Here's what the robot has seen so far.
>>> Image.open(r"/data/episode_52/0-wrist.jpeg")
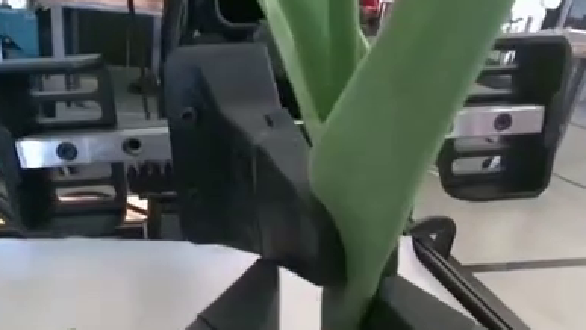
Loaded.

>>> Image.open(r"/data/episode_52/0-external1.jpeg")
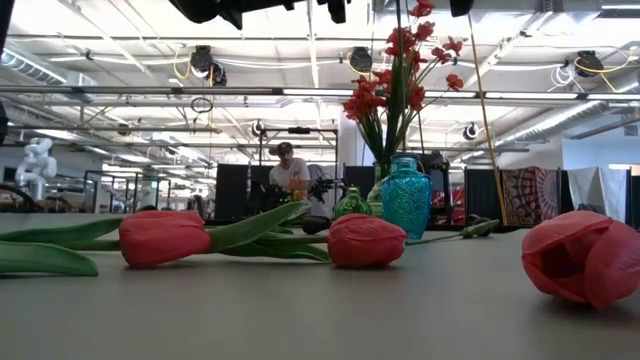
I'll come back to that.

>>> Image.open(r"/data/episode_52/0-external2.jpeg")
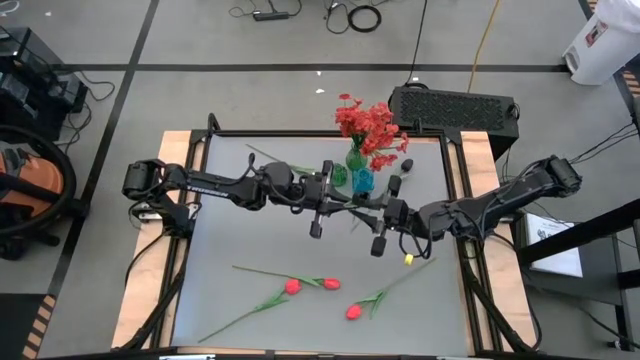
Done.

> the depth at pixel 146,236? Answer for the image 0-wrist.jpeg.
0.658 m.
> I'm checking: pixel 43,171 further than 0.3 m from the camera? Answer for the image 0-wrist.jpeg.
No.
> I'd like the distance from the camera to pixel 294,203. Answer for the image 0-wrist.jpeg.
0.095 m.
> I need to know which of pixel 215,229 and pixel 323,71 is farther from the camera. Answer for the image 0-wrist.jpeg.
Pixel 215,229.
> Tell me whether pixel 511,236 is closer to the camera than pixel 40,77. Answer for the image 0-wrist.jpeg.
No.
